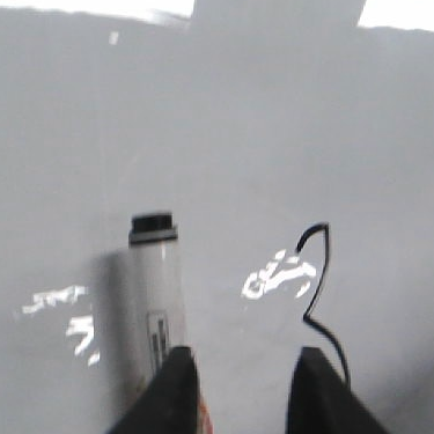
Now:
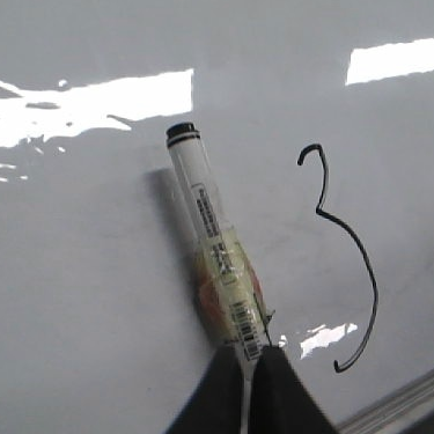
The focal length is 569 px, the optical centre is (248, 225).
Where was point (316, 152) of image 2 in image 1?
[321, 234]
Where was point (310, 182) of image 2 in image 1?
[305, 276]
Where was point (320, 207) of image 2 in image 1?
[308, 313]
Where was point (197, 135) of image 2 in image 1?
[173, 236]
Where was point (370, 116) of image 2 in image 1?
[395, 195]
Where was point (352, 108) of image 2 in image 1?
[376, 183]
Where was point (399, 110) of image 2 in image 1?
[429, 190]
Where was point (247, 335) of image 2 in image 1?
out of view
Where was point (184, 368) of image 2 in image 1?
out of view
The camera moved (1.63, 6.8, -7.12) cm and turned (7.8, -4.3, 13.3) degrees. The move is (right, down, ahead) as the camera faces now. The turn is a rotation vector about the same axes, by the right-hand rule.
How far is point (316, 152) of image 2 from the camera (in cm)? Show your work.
In image 1: (321, 234)
Lens distortion: small
With the camera's turn undone = (321, 234) rotated by (-7.8, 4.3, -13.3) degrees = (375, 290)
Disparity in y = 290 - 152 = 138 px
Pixels from centre = 290 - 225 = 65 px
Depth = (focal length · move down - pixels from centre · move ahead) / disparity = (569 · 6.8 - 65 · (-7.12)) / 138 = (3869.2 - (-462.8)) / 138 = 4332 / 138 = 31.4 cm
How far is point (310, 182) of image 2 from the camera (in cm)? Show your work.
In image 1: (305, 276)
Lens distortion: small
With the camera's turn undone = (305, 276) rotated by (-7.8, 4.3, -13.3) degrees = (370, 336)
Disparity in y = 336 - 182 = 154 px
Pixels from centre = 336 - 225 = 111 px
Depth = (focal length · move down - pixels from centre · move ahead) / disparity = (569 · 6.8 - 111 · (-7.12)) / 154 = (3869.2 - (-790.32)) / 154 = 4659.52 / 154 = 30.3 cm
